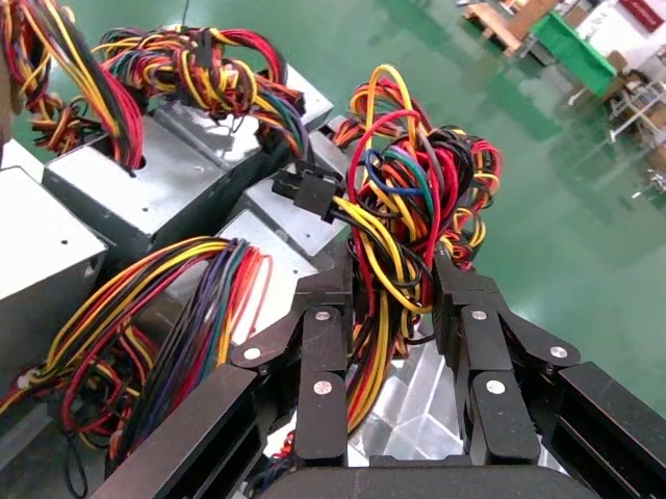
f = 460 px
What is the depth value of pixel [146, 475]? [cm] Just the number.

7.5

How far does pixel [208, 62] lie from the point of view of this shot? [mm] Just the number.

249

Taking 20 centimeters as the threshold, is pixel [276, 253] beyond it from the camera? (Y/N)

Y

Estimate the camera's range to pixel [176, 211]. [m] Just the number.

0.235

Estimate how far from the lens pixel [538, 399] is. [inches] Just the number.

4.0

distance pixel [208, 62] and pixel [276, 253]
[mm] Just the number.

109

